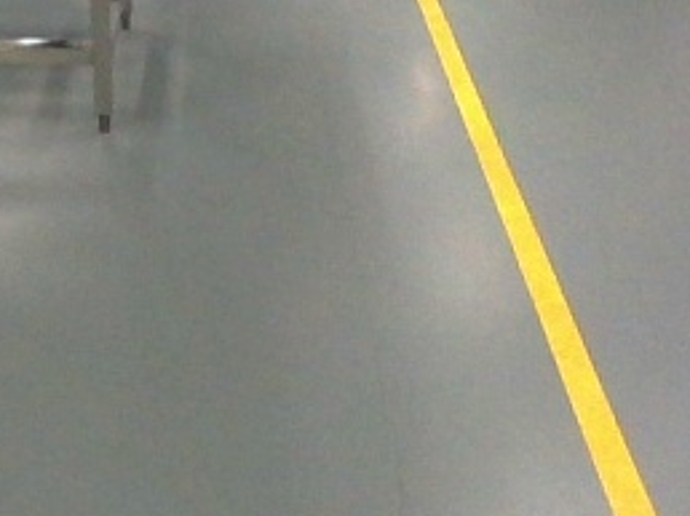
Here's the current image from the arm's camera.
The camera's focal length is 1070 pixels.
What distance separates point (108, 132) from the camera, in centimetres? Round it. 224 centimetres
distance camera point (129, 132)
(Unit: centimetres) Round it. 225 centimetres
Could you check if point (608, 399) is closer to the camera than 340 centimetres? yep
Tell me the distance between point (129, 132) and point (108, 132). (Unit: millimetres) 46 millimetres
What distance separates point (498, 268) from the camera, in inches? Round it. 76 inches
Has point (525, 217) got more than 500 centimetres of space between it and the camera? nope
